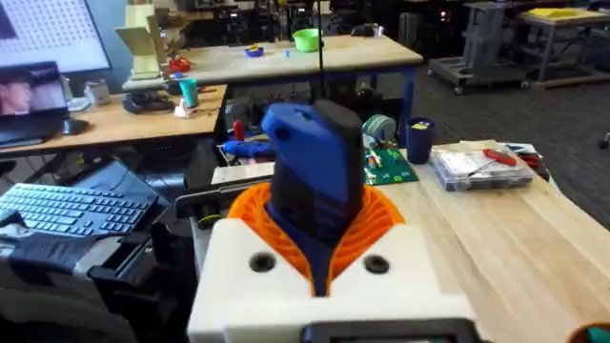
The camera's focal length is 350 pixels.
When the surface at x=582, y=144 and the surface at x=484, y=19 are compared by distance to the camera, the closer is the surface at x=582, y=144.
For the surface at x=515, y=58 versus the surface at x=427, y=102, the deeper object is the surface at x=515, y=58.
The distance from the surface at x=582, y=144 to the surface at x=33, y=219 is 287 cm.
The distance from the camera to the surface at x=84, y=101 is 167 cm.
